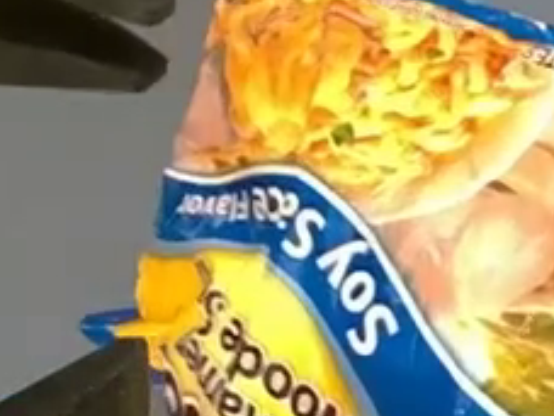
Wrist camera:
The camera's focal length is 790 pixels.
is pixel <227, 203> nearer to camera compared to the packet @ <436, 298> No
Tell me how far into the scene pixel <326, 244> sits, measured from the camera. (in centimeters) Around 14 centimeters
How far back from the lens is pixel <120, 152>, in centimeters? Around 27 centimeters
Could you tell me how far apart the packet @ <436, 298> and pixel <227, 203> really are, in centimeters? Around 5 centimeters
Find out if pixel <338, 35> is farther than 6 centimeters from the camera Yes
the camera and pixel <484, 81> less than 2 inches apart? No
